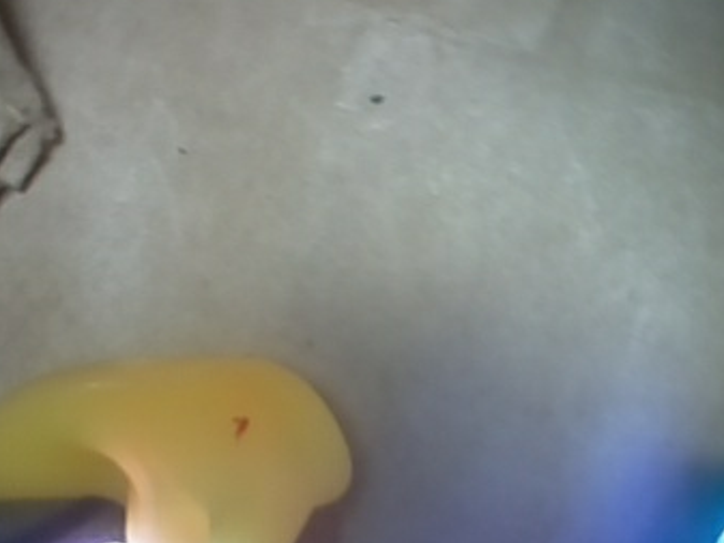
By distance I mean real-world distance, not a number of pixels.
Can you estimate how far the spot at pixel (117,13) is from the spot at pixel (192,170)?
2cm
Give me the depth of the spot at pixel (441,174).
8cm
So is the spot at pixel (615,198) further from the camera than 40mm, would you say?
yep
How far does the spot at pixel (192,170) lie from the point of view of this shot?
9cm
